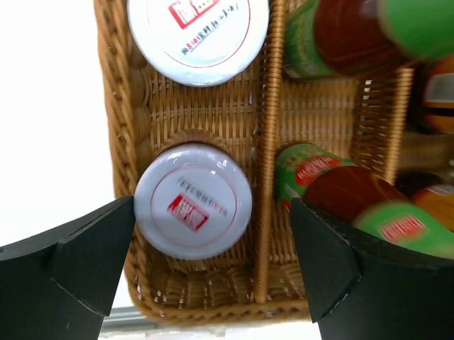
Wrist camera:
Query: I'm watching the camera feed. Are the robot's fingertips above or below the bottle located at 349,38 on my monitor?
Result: below
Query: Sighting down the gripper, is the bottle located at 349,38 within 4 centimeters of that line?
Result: no
